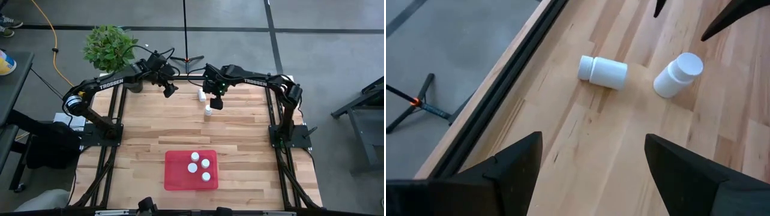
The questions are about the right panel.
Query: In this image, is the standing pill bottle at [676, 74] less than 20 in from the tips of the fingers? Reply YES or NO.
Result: YES
